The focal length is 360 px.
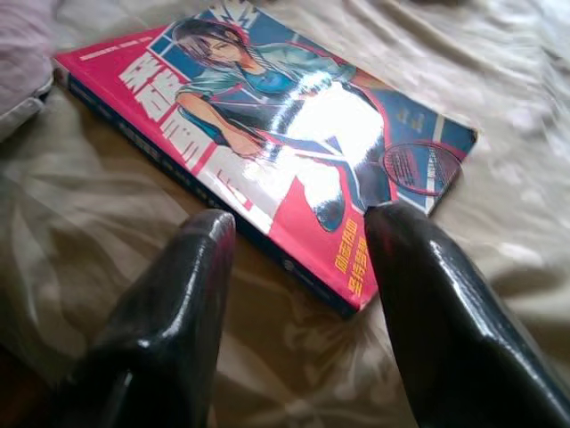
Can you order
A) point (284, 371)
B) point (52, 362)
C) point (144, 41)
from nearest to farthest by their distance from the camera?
1. point (284, 371)
2. point (52, 362)
3. point (144, 41)

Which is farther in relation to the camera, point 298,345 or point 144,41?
point 144,41

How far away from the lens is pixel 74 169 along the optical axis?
164mm

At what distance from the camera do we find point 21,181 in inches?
6.29

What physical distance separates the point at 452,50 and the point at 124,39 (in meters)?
0.255

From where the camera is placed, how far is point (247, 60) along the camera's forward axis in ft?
0.716

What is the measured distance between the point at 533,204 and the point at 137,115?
22.1 centimetres

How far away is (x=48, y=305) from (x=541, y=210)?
0.258m

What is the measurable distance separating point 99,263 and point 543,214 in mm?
233

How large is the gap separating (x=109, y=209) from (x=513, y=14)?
1.393 feet

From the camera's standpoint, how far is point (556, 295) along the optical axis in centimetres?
15.9

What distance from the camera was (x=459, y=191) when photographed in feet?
0.647

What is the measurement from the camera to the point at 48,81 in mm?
170

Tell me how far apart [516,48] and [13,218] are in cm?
39.8

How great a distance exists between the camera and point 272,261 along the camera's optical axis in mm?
153

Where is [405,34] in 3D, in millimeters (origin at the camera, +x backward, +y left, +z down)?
(-297, -104, -148)

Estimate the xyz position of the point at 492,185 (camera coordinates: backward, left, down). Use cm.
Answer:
(-20.7, -12.4, -1.5)

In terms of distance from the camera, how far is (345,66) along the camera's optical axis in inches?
9.07

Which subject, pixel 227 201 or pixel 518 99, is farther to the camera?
pixel 518 99

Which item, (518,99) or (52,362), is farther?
(518,99)

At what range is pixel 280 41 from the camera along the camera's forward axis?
236 millimetres

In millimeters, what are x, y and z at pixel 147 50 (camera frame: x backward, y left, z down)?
(-202, 78, -92)

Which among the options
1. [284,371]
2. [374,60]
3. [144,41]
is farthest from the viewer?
[374,60]
